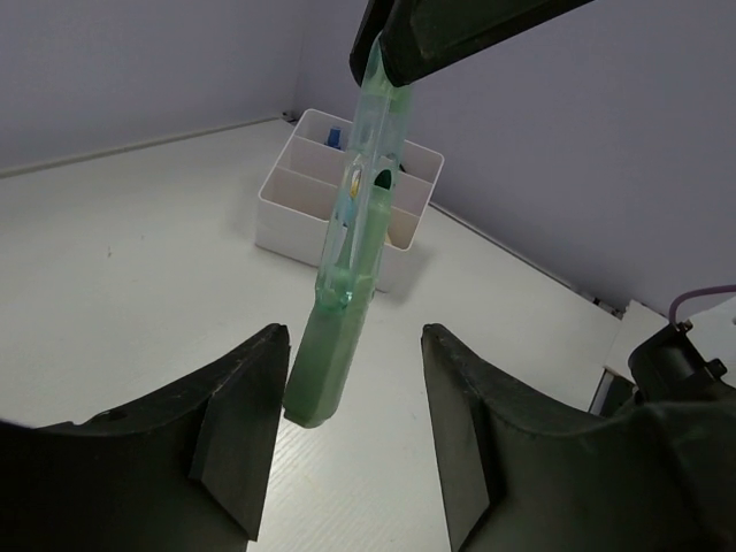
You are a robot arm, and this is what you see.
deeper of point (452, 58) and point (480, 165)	point (480, 165)
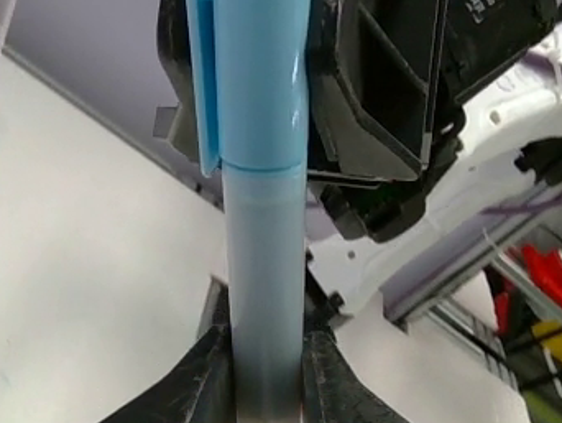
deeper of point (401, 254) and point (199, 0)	point (401, 254)
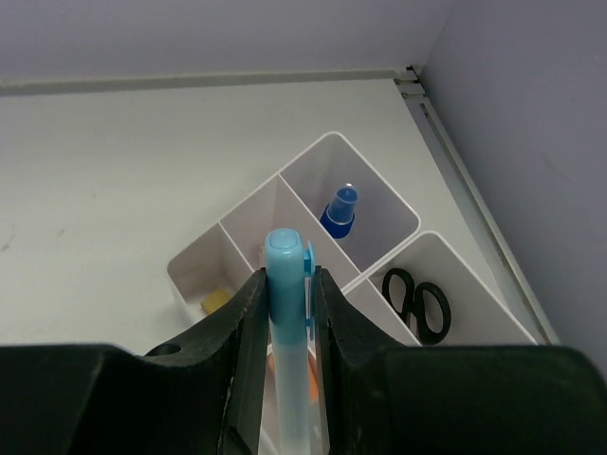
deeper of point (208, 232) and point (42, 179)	point (42, 179)
